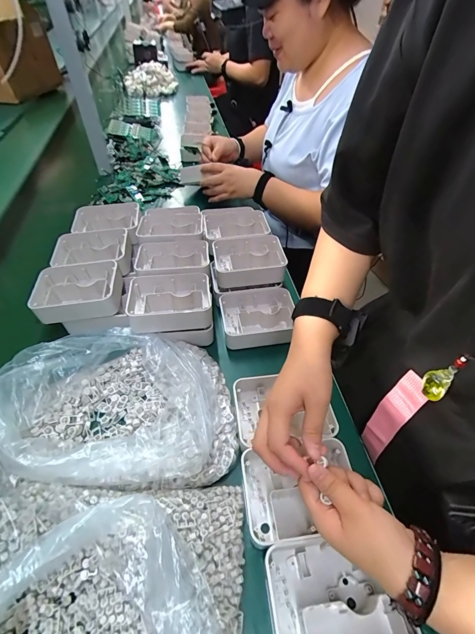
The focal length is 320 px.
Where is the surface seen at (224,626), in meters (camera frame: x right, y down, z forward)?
(-0.011, 0.273, 0.280)

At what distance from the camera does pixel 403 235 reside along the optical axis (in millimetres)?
264

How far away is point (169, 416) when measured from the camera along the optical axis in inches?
16.54

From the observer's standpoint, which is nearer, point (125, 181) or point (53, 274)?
point (53, 274)

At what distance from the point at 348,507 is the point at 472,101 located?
0.286 meters

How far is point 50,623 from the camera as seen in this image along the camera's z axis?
0.960 feet

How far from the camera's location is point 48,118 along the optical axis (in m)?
1.398

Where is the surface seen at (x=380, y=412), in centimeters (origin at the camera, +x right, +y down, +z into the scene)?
(16.1, 10.8, 35.8)

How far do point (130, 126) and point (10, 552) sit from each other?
1.128 m

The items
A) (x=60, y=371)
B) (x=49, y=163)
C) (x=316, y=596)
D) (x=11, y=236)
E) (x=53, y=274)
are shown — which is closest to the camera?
(x=316, y=596)

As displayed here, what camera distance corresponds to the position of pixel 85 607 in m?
0.300

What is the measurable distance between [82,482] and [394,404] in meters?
0.341

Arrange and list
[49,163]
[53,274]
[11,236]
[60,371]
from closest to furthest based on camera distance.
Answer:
1. [60,371]
2. [53,274]
3. [11,236]
4. [49,163]

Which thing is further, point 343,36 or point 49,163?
point 49,163

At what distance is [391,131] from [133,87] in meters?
1.500

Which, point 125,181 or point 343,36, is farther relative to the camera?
point 125,181

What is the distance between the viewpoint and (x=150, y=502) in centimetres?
28.3

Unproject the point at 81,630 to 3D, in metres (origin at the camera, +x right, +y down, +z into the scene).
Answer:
(-0.144, 0.289, 0.293)

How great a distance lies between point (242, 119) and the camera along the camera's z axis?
1.573 meters

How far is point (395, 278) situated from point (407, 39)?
0.181m

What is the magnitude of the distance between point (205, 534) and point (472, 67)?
0.415 meters

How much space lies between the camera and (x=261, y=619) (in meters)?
0.319

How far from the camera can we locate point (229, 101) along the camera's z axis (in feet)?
5.246
